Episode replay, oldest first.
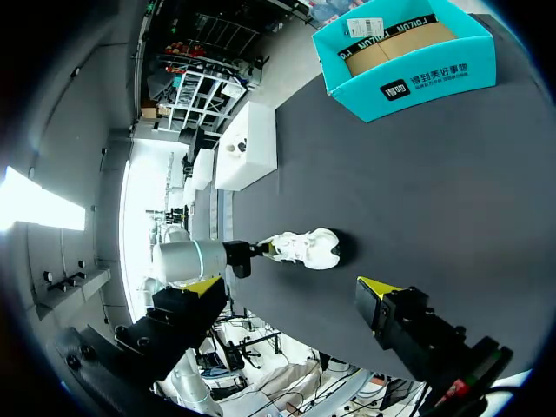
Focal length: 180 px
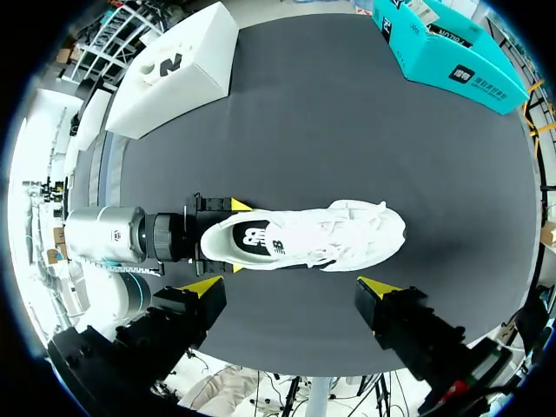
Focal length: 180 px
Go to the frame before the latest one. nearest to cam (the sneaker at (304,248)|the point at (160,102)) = sneaker at (304,248)
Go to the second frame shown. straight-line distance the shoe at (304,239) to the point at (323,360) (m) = 0.32
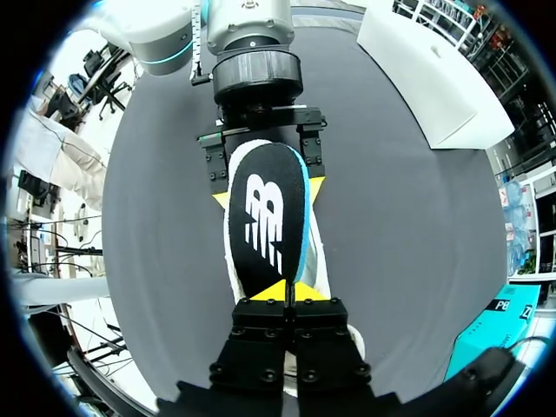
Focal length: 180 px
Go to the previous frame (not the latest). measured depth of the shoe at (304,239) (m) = 0.22
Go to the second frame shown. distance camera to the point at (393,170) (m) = 0.27
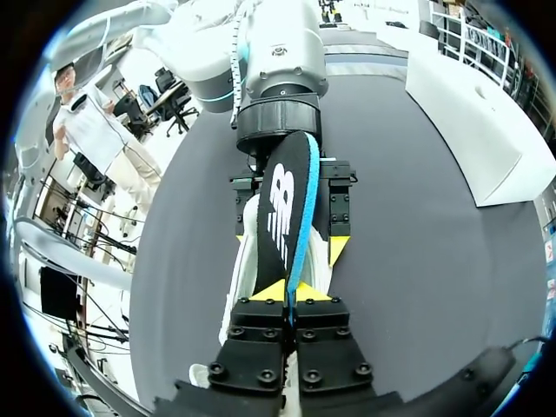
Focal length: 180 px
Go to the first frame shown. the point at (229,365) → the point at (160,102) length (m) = 4.69
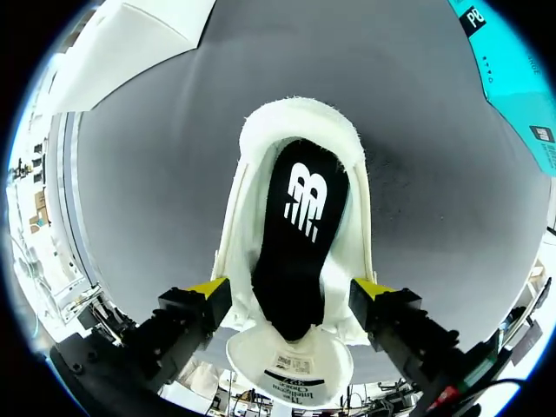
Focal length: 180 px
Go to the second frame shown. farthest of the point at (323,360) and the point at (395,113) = point at (323,360)
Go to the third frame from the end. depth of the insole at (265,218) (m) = 0.11
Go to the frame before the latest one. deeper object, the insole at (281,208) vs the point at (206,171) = point at (206,171)
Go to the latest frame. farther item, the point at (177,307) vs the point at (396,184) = point at (396,184)
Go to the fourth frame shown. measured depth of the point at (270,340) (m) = 0.06
